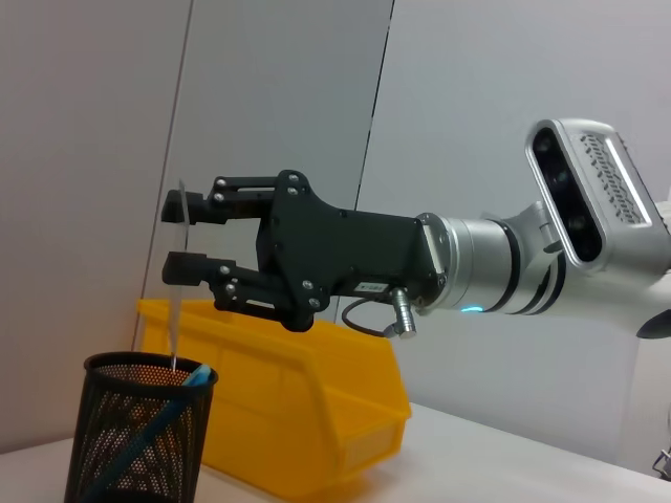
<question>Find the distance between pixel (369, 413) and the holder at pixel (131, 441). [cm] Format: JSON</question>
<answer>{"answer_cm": 26.4}</answer>
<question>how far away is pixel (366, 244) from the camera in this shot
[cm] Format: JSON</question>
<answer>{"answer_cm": 35.1}</answer>
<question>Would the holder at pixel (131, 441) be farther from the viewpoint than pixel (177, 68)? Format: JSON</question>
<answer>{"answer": false}</answer>
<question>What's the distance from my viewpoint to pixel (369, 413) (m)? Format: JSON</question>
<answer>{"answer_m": 0.585}</answer>
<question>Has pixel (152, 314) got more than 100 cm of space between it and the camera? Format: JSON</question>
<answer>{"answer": false}</answer>
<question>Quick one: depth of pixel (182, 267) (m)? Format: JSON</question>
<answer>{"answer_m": 0.322}</answer>
